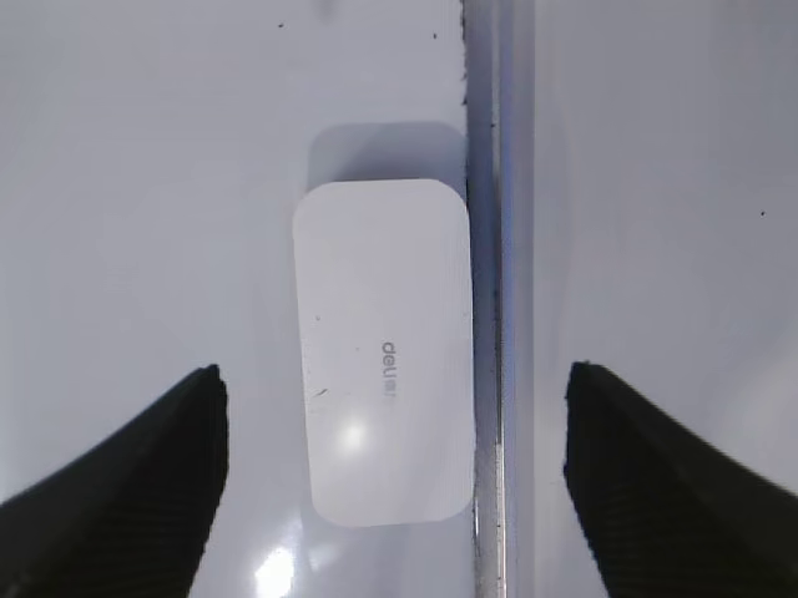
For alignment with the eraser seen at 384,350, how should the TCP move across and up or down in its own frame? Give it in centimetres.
0.3 to the left, 5.3 down
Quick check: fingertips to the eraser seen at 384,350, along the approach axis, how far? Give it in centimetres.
10.7
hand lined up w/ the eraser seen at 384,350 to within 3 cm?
no
